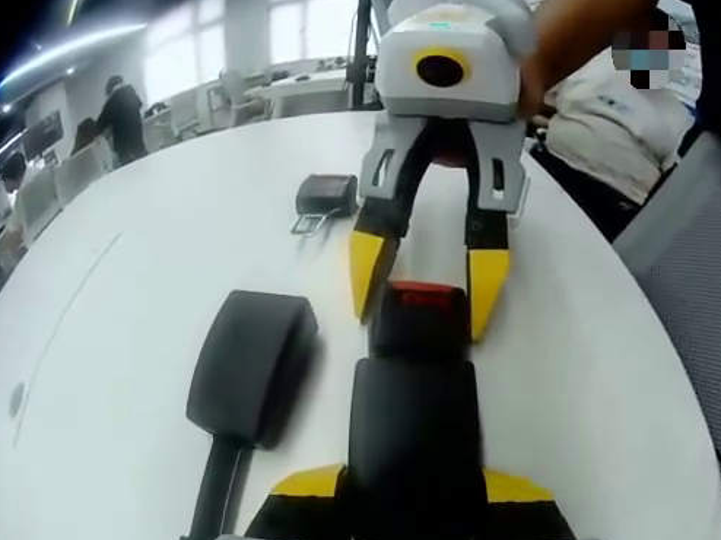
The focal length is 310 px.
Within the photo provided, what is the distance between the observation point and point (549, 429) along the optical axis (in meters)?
0.119

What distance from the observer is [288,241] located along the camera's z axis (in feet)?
0.795

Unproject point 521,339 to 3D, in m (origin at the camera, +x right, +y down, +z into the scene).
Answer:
(0.095, 0.039, 0.163)

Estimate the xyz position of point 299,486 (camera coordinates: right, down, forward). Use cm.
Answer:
(-2.2, 6.8, 8.1)

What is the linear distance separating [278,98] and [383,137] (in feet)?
6.503

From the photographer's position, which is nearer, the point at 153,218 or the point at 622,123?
the point at 153,218

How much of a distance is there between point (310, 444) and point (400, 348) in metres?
0.061

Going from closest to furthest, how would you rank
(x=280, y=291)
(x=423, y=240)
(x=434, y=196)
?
(x=280, y=291) < (x=423, y=240) < (x=434, y=196)

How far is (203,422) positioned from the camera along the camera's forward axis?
0.115m

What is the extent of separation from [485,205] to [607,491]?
16.6 centimetres

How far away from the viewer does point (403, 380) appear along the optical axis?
0.355 ft

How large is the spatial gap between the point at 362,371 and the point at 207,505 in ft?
0.310

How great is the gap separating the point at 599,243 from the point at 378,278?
0.788 feet

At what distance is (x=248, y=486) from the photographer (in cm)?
10.7

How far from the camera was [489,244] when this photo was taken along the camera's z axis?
0.490 feet

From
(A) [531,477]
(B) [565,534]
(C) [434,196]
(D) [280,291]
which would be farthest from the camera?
(C) [434,196]

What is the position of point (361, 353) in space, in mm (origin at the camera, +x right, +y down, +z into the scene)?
(0, 44, 161)

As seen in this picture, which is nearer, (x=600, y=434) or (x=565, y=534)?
(x=565, y=534)

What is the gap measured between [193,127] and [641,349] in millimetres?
4231

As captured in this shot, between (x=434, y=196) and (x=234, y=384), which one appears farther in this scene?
(x=434, y=196)

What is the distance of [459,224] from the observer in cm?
25.8

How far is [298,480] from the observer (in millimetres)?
85

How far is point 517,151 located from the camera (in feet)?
0.511
